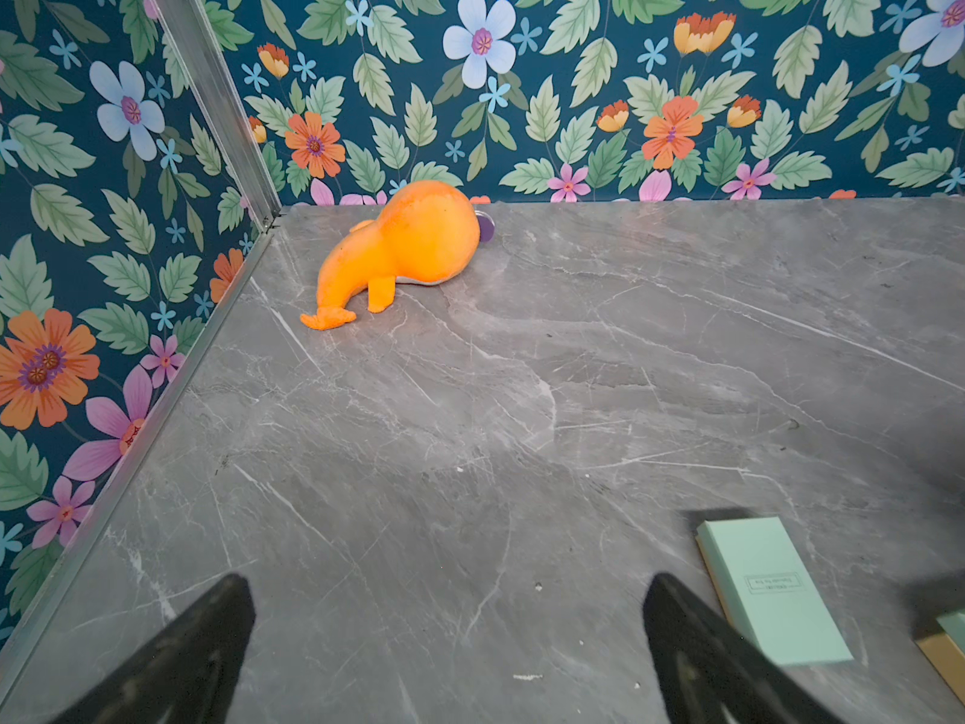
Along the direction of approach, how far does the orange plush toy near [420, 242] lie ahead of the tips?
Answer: about 38.2 cm
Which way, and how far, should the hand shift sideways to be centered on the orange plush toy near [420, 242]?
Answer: left by 3.7 cm
